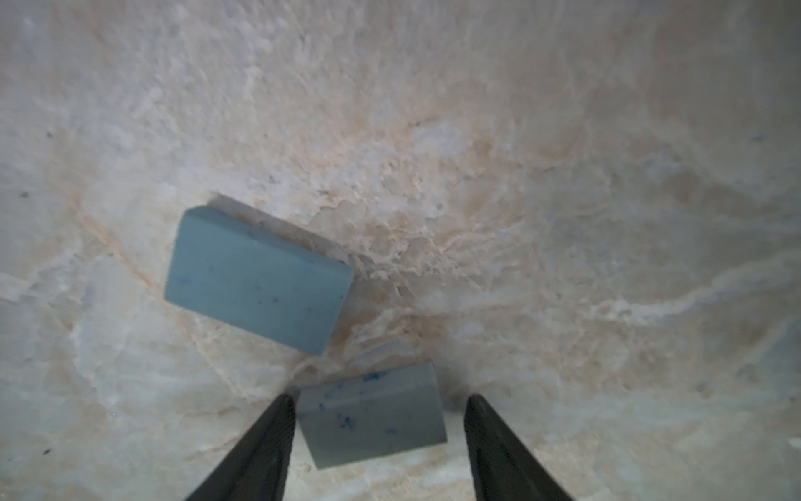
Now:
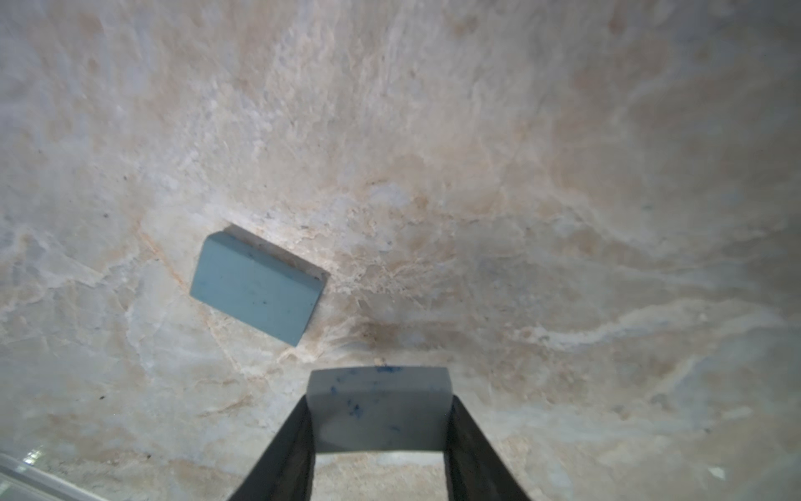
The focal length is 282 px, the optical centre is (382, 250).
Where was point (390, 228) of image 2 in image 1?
[440, 186]
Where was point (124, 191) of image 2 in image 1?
[51, 156]
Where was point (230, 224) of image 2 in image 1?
[217, 195]
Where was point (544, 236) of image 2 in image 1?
[633, 184]
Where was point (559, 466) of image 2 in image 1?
[631, 460]
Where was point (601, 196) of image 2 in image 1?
[705, 127]
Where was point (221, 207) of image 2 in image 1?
[202, 171]
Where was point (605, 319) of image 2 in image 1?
[695, 283]
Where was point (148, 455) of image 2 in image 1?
out of view
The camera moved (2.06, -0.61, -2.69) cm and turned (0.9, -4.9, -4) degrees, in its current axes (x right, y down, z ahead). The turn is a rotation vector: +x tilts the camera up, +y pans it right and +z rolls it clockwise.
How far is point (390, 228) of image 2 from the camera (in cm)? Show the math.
Same point in image 1: (440, 186)
Lens distortion: small
Without the rotation = (440, 186) rotated by (-0.9, 4.9, 4) degrees = (470, 194)
Shift in x = 470 − 390 = 80 px
Pixels from centre = 470 − 382 = 88 px
Depth = (focal length × move right − pixels from centre × move ahead) / shift = (282 × 2.06 − 88 × (-2.69)) / 80 = (580.92 − (-236.72)) / 80 = 817.64 / 80 = 10.2 cm
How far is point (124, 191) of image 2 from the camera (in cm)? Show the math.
Same point in image 1: (51, 156)
Lens distortion: small
Without the rotation = (51, 156) rotated by (-0.9, 4.9, 4) degrees = (111, 149)
Shift in y = 149 − 191 = -42 px
Pixels from centre = 149 − 250 = -101 px
Depth = (focal length × move down − pixels from centre × move ahead) / shift = (282 × (-0.61) − (-101) × (-2.69)) / (-42) = (-172.02 − 271.69) / (-42) = -443.71 / (-42) = 10.6 cm
